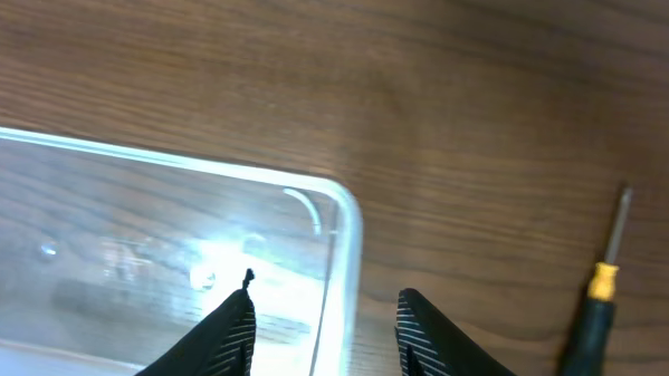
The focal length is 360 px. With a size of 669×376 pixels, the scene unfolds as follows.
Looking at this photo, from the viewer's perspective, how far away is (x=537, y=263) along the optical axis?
0.25m

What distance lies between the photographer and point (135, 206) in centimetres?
25.5

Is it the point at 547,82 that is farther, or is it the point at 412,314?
the point at 547,82

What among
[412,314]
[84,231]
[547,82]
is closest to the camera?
[412,314]

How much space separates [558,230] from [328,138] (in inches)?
6.56

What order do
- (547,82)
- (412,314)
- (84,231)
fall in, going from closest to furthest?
(412,314) < (547,82) < (84,231)

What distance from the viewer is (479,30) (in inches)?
9.29

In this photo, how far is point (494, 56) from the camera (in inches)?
9.34

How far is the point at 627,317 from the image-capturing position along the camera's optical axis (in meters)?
0.25

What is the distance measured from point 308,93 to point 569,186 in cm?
18.4

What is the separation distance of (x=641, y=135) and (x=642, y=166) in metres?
0.02

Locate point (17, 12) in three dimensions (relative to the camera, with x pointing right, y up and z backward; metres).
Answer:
(-0.222, 0.123, -0.245)

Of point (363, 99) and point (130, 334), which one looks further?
point (130, 334)

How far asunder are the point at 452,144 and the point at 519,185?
0.05m

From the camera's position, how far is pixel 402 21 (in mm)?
237

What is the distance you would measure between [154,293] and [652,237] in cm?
34.6

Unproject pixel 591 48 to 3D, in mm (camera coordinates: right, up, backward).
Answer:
(165, 90, -235)

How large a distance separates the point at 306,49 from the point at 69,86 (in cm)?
17.0

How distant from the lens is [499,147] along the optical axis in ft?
0.80

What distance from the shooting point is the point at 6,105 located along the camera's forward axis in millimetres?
251

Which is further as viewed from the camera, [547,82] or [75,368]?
[75,368]

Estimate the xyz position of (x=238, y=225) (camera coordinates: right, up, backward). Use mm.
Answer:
(-68, -27, -253)

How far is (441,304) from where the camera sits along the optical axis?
9.99 inches
